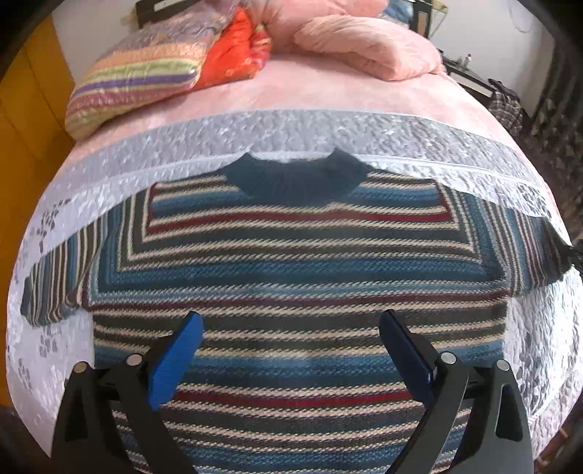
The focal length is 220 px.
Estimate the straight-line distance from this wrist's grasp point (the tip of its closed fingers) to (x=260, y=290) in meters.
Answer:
0.09

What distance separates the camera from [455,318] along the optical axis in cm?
18.8

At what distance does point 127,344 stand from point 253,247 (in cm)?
18.7

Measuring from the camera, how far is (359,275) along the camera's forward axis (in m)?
0.22

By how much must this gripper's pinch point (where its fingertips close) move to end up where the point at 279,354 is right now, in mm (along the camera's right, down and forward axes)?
(-10, 64, 56)

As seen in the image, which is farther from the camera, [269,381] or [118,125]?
[118,125]

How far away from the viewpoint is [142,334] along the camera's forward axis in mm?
189

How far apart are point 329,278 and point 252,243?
89 mm

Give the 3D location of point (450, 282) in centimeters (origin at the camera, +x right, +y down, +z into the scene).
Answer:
(18.5, 4.0, 20.6)

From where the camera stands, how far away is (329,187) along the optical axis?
0.27 m

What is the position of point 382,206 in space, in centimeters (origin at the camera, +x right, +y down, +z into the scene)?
(11.4, -5.0, 25.5)

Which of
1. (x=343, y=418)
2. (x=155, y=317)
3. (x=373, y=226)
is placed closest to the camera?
(x=343, y=418)

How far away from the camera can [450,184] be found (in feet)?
0.94

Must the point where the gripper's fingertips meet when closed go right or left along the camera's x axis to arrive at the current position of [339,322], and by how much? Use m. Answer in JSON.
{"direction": "right", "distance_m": 0.047}

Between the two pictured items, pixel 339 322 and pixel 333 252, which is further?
pixel 333 252

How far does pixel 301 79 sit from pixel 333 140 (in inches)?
11.71

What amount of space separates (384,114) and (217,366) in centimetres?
50.7

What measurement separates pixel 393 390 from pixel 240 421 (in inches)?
5.77

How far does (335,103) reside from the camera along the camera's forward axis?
394 mm

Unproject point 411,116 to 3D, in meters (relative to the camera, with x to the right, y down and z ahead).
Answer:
(0.263, -0.283, 0.371)

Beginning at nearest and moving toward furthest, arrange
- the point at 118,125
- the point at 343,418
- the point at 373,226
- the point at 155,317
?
the point at 343,418 < the point at 155,317 < the point at 373,226 < the point at 118,125

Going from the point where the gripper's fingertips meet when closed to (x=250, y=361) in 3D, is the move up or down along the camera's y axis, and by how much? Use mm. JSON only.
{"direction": "down", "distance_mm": 70}

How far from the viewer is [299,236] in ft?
0.79

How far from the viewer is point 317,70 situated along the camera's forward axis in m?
0.50

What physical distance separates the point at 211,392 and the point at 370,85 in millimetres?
695

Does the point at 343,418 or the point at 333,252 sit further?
the point at 333,252

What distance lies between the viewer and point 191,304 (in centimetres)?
20.7
